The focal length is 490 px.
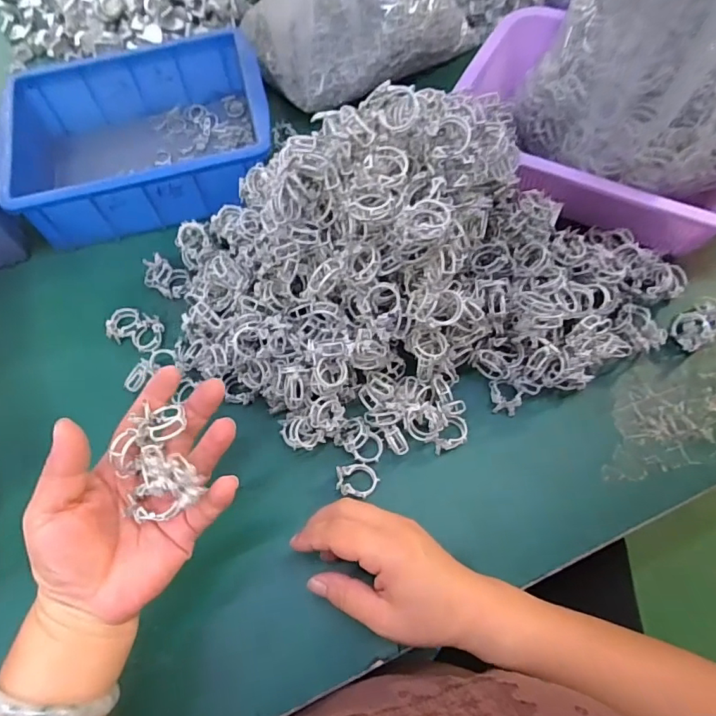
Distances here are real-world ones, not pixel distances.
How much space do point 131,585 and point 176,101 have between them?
19.92 inches

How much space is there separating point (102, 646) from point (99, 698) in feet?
0.087

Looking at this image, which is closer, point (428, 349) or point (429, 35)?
point (428, 349)

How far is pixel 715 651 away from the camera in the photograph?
1.314 metres

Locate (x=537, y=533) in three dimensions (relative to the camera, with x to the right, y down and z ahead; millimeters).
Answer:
(132, 133, 358)

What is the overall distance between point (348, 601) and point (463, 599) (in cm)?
7.0

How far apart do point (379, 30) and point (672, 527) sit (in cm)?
137.0

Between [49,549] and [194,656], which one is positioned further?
[194,656]

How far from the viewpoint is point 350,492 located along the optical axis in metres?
0.363

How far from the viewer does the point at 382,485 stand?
0.371 metres

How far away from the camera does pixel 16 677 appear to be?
0.232 m

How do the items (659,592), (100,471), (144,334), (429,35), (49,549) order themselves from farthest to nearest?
(659,592) → (429,35) → (144,334) → (100,471) → (49,549)

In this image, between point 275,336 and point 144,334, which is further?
point 144,334

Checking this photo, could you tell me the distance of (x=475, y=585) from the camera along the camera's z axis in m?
0.300

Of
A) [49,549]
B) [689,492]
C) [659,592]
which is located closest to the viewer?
[49,549]

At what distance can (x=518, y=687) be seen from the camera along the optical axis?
0.249 meters

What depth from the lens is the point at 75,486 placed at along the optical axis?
25.1cm

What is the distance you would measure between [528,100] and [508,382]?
0.255 metres

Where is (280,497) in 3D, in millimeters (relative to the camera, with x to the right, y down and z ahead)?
(-60, 109, 366)

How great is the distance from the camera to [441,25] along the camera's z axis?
54.1cm

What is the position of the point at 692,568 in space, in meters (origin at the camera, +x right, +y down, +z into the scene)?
(0.898, 0.575, 1.307)

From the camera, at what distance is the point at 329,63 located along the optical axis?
0.516m

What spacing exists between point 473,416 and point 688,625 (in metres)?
1.424
